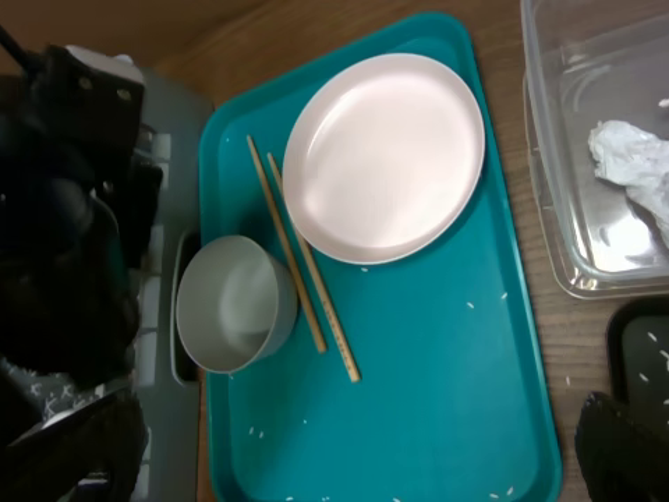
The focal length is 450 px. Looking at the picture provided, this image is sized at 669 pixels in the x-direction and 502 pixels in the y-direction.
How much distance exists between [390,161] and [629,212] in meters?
0.188

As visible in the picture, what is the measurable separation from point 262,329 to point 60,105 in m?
0.256

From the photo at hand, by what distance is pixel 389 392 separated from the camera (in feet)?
1.185

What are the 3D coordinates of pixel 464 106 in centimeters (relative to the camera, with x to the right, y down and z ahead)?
(10.6, -11.7, 35.9)

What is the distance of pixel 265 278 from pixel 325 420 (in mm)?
143

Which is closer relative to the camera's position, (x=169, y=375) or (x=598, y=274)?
(x=598, y=274)

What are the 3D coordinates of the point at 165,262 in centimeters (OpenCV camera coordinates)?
(-16.4, 1.1, 45.0)

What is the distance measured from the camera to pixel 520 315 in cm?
31.8

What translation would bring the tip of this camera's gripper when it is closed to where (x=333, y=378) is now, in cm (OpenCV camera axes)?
(-0.5, 7.5, 29.3)

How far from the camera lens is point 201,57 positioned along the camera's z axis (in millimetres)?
560

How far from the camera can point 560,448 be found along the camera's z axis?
29.6 centimetres

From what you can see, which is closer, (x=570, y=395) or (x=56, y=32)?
(x=570, y=395)

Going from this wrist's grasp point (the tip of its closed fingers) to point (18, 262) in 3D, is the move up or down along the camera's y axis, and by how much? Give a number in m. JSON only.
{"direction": "up", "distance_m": 0.030}

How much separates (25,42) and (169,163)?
32.5cm

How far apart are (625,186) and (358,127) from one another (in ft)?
0.734

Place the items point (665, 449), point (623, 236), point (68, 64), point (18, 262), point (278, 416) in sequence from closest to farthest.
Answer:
1. point (665, 449)
2. point (18, 262)
3. point (68, 64)
4. point (623, 236)
5. point (278, 416)

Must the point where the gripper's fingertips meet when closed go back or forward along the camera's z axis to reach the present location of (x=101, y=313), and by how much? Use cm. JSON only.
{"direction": "forward", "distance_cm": 11.7}

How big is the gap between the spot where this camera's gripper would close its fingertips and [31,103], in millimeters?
178

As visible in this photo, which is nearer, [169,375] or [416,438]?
[416,438]

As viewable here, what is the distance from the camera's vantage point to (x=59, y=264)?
0.632 feet

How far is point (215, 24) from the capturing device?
55.5 centimetres

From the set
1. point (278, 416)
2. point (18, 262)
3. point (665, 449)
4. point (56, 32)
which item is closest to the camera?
point (665, 449)

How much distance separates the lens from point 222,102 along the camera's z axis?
527 mm

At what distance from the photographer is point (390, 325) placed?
1.215 feet

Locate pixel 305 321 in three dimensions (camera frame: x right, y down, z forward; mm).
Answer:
(-25, 63, 412)

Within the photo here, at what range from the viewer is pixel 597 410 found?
0.086 metres

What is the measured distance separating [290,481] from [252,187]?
28.1 cm
